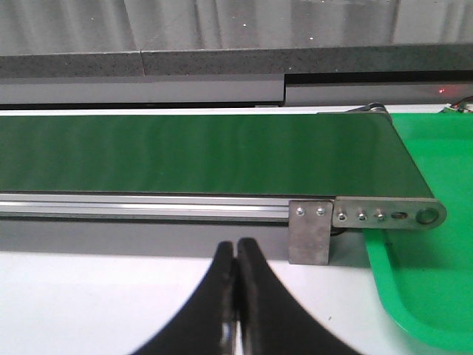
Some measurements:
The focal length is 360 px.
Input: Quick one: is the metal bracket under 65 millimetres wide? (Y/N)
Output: Y
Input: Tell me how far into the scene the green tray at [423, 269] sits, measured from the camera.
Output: 300 millimetres
